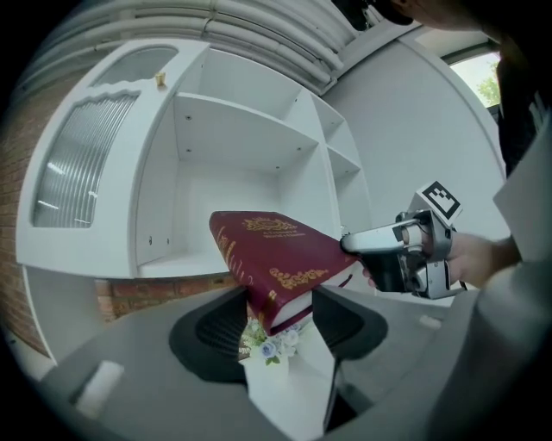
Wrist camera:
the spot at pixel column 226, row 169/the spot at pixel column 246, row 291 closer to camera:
The spot at pixel column 246, row 291.
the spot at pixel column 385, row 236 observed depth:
11.9 centimetres.
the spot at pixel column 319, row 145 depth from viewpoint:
34.9 centimetres.
